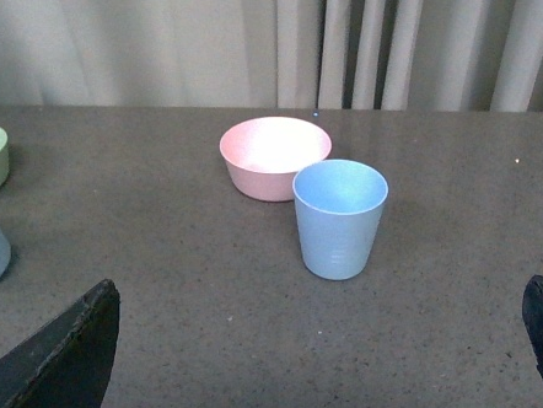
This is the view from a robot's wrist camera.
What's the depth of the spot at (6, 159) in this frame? It's 55.3 cm away.
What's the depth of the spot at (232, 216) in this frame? It's 49.5 cm away.
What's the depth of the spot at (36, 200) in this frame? It's 52.3 cm away.
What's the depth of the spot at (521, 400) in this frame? It's 32.9 cm away.
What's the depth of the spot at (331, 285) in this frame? It's 41.5 cm away.
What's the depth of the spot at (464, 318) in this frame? It's 38.4 cm away.
